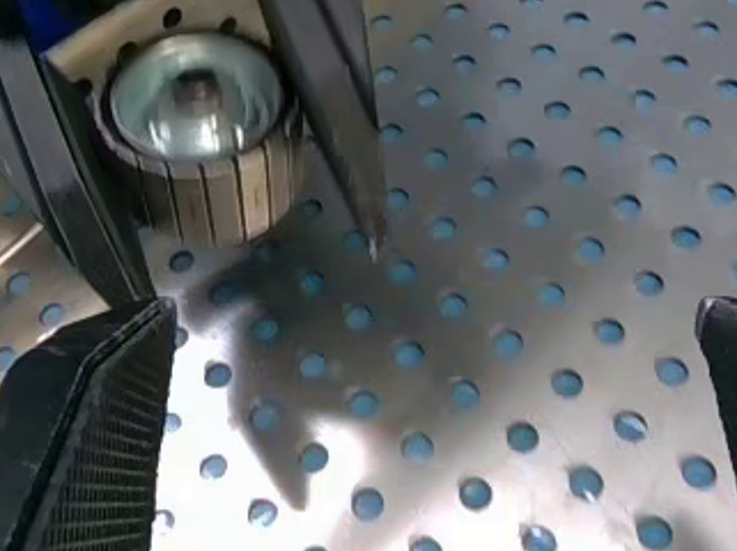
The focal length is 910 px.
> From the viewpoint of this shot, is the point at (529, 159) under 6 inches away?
no
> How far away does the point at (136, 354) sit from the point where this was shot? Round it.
3 inches
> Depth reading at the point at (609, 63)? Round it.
10 inches
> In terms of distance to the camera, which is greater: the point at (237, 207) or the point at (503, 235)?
the point at (503, 235)
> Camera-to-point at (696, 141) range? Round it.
9 inches
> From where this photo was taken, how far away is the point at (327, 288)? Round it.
9 inches
